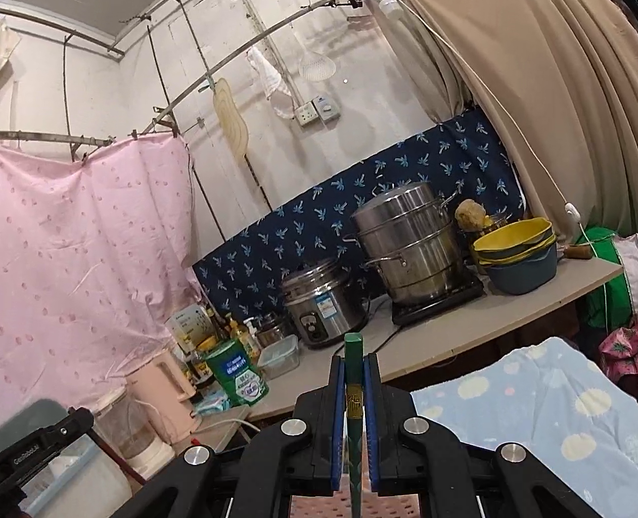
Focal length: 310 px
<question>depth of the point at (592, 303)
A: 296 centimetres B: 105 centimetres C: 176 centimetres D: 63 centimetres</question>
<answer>D</answer>
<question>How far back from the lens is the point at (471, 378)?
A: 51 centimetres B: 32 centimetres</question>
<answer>A</answer>
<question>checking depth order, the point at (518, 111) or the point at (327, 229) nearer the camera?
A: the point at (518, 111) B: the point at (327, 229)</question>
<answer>A</answer>
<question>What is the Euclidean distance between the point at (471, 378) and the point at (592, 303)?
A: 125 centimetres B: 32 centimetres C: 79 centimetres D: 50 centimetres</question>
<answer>D</answer>
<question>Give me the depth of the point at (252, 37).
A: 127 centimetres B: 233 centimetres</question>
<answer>A</answer>
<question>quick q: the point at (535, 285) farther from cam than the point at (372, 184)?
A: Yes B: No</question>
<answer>B</answer>
